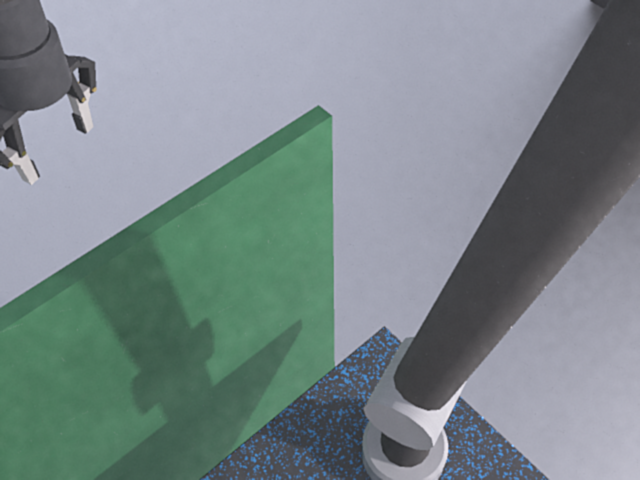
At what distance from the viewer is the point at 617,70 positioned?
265 mm

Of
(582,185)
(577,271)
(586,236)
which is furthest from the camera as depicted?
(577,271)

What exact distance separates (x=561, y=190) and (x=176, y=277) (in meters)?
0.43

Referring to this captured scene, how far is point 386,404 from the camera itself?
1.921 feet

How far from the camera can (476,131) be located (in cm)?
196.5

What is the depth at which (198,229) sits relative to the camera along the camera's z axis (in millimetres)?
644

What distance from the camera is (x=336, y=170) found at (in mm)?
1893

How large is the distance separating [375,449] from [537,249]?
41.9 centimetres

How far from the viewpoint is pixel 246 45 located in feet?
7.21

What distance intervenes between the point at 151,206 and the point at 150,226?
1.27 metres

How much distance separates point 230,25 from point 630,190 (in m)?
1.29

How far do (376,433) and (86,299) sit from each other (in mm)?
323

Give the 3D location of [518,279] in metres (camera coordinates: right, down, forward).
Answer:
(0.108, 0.022, 0.388)

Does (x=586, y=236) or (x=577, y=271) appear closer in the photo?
(x=586, y=236)

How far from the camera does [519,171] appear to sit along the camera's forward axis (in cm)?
34.5

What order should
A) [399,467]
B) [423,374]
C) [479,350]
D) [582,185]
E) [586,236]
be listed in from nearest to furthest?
1. [582,185]
2. [586,236]
3. [479,350]
4. [423,374]
5. [399,467]

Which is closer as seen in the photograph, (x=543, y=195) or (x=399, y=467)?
(x=543, y=195)

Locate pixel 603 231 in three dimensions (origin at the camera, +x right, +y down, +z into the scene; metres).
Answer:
(0.701, -0.021, 1.759)

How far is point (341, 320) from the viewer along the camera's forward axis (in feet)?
5.34

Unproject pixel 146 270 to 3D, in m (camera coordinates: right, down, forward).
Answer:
(-0.153, 0.027, 0.629)

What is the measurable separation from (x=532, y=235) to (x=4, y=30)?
0.39 m

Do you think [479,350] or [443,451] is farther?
[443,451]

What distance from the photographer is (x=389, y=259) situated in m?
1.72
